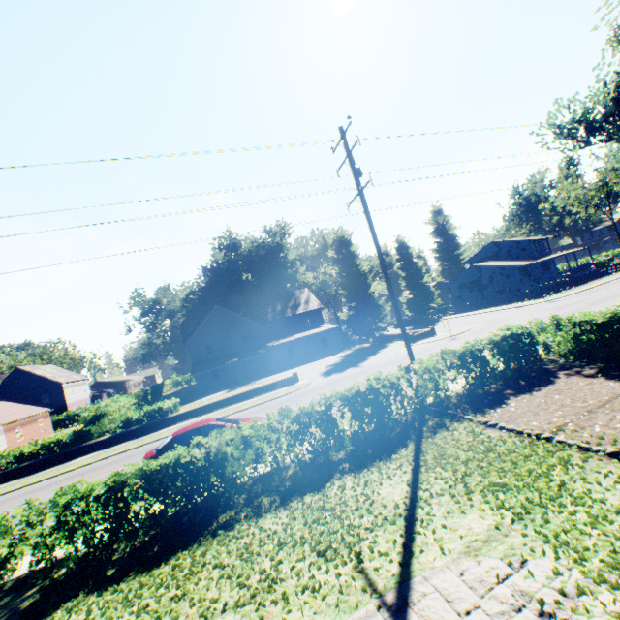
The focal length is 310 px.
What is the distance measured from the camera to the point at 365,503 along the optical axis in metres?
6.86

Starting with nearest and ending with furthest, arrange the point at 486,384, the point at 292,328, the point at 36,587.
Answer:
1. the point at 36,587
2. the point at 486,384
3. the point at 292,328

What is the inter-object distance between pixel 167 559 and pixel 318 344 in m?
36.2

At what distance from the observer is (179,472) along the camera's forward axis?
8352mm

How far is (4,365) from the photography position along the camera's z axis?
227ft

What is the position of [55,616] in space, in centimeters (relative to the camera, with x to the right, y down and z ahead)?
(-500, 602, 609)

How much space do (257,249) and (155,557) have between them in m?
60.9

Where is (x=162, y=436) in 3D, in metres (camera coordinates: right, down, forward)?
(-9.51, 8.14, 19.95)

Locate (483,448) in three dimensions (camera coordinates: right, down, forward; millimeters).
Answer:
(4251, 3375, 7578)

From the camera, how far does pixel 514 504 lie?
216 inches

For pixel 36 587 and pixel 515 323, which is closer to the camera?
pixel 36 587

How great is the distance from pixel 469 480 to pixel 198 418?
20.1 metres

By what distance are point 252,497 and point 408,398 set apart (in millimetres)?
6080

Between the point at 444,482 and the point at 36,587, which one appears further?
the point at 36,587

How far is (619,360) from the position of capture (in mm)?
10148

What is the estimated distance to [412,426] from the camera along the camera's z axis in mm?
10078

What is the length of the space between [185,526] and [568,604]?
7905 millimetres

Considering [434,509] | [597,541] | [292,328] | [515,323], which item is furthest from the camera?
[292,328]

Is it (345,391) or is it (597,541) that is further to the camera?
(345,391)

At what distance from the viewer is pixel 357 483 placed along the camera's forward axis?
7.66 metres

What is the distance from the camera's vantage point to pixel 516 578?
4199 millimetres

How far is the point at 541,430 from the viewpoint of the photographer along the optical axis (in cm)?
775

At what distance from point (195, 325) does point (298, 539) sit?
1701 inches
